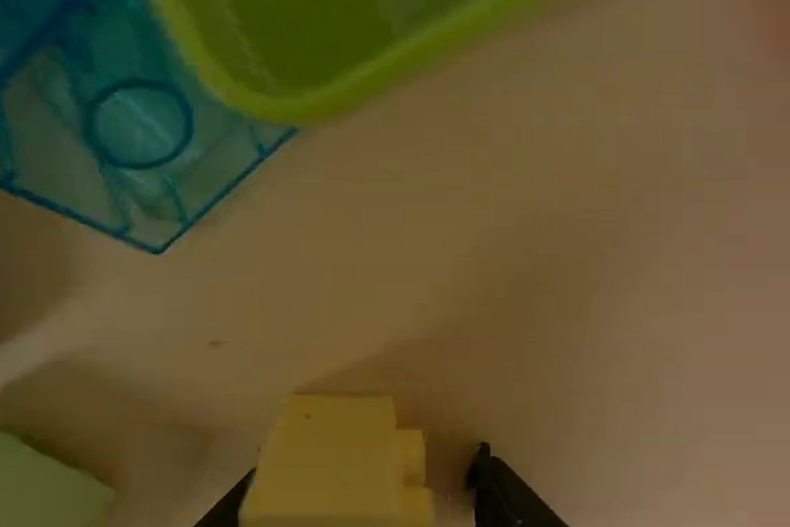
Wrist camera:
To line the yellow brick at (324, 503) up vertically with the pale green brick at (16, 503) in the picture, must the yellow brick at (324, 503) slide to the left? Yes.
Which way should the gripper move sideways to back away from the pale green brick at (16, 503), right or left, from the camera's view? Right.
